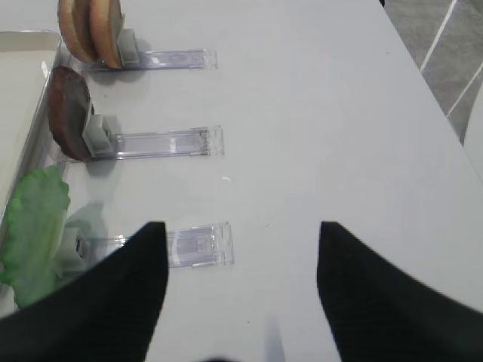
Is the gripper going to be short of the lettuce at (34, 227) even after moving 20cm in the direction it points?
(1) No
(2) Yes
(1)
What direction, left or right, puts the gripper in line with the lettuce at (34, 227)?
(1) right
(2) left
(2)
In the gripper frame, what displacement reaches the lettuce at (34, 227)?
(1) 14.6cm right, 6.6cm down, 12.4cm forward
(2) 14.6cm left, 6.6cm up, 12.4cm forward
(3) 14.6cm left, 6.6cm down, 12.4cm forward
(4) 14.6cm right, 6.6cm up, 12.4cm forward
(3)
